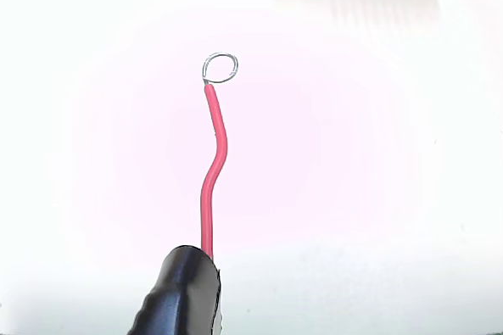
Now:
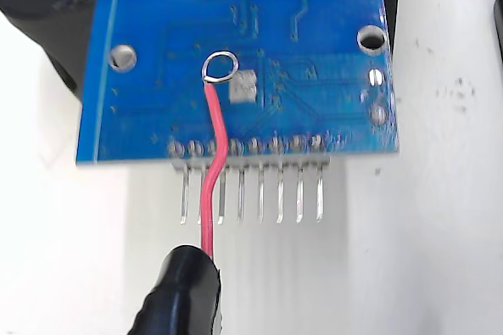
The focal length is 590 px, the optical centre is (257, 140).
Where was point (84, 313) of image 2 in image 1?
[246, 49]
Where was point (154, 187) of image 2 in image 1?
out of view
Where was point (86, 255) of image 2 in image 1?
[246, 10]
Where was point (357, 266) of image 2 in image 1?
[449, 27]
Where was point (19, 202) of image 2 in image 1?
out of view
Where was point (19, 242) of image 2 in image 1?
[179, 4]
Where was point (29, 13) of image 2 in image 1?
out of view
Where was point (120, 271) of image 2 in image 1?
[277, 20]
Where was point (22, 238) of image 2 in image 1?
[182, 1]
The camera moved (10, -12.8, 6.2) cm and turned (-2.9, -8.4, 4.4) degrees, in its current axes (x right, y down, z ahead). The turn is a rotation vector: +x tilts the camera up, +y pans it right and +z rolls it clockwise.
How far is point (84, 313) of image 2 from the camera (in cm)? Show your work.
In image 1: (246, 49)
Lens distortion: too large to triangulate
Depth by eye ≈ 21.4 cm
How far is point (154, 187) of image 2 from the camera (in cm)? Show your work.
In image 1: out of view, so can't triangulate
Depth by eye ≈ 22.9 cm
